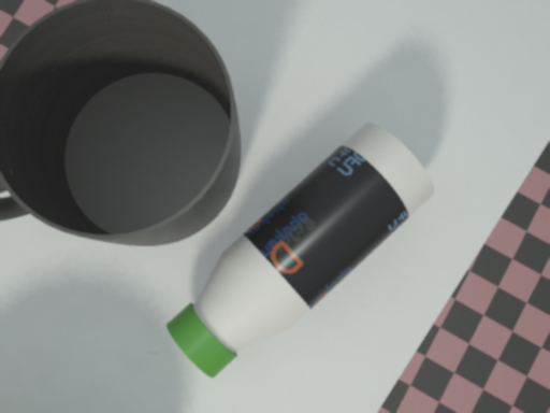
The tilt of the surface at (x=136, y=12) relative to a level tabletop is 90 deg.
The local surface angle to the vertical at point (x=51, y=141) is 3 deg.
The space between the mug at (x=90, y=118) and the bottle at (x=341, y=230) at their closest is 1.5 cm.
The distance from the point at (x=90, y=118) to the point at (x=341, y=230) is 13.3 cm.
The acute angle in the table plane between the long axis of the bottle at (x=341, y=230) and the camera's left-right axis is 42 deg.
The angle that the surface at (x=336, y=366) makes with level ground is 0 deg.
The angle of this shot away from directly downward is 7 deg.
